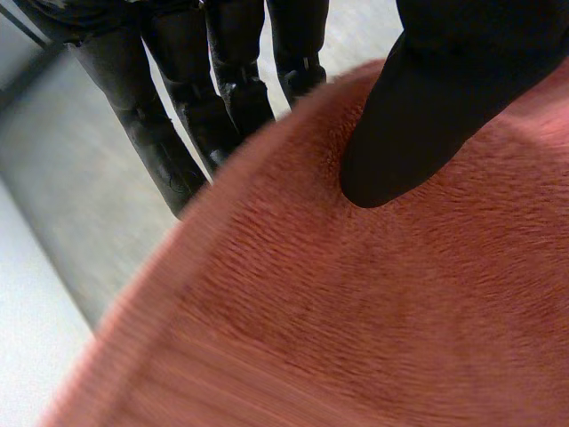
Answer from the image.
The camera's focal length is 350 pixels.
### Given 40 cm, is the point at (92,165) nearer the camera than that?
Nope.

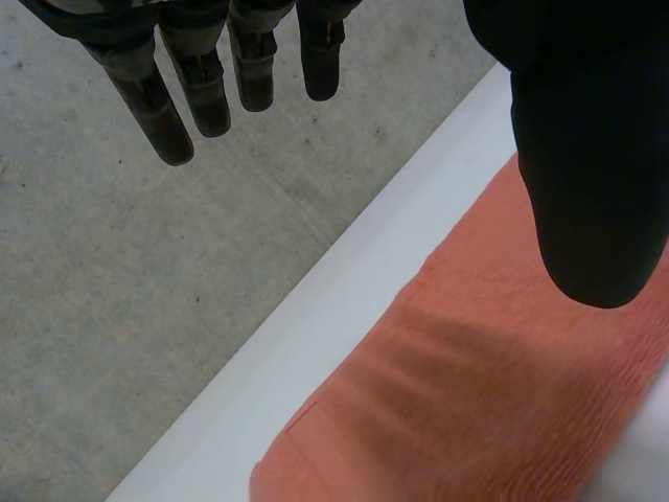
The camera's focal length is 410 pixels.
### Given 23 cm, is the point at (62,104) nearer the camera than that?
Nope.

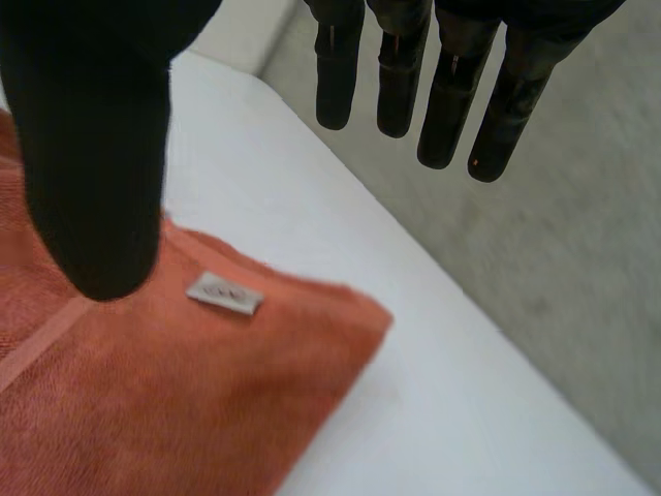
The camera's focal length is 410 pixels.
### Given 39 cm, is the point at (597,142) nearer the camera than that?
Nope.

